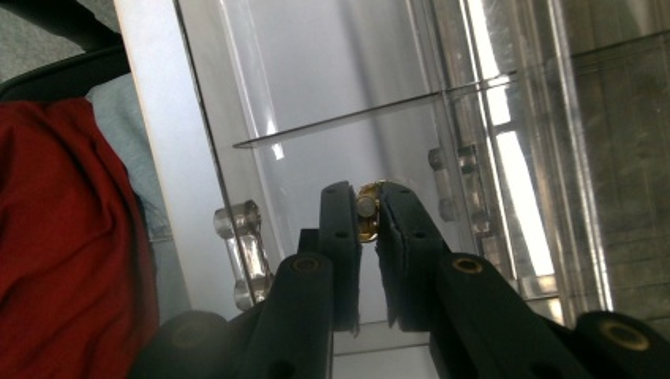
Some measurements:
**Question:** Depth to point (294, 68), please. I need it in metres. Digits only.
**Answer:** 0.181

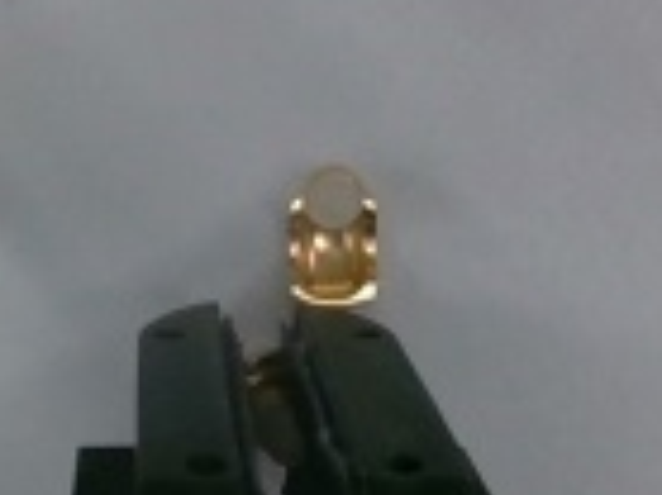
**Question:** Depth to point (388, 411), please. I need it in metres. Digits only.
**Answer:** 0.082

